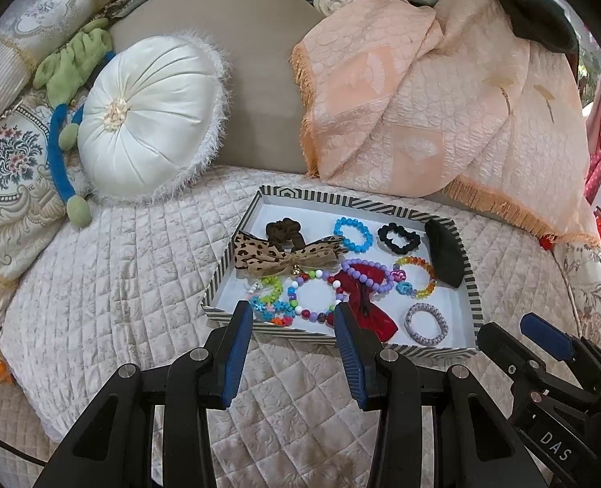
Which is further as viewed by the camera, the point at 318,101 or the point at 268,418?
the point at 318,101

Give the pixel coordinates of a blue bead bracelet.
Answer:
[352, 235]

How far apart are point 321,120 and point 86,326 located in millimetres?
488

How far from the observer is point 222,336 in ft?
0.286

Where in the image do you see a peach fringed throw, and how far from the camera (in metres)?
[435,108], 0.348 metres

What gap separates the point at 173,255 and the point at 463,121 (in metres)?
0.537

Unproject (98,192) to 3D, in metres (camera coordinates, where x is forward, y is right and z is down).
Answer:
(0.396, -0.433, -0.116)

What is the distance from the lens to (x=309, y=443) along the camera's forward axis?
0.580ft

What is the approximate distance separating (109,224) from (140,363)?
12.08 inches

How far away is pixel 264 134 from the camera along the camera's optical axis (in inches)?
19.35

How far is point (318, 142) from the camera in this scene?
0.432m

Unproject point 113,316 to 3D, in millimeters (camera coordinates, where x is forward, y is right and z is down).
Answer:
(249, -247, 95)

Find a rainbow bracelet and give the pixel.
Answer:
(415, 277)

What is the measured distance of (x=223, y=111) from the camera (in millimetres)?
397

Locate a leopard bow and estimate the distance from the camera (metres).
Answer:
[287,254], 0.309 metres

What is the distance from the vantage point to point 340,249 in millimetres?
321

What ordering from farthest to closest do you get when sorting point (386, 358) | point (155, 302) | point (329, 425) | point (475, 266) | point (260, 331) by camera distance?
point (475, 266), point (155, 302), point (260, 331), point (329, 425), point (386, 358)

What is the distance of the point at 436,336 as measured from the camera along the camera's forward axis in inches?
10.14

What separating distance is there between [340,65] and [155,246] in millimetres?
441

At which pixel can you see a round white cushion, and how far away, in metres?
[150, 121], 0.339 metres

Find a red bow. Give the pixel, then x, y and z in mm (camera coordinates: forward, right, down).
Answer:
(365, 304), at (267, 73, 68)

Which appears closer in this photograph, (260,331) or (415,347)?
(415,347)

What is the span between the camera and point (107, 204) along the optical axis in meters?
0.412
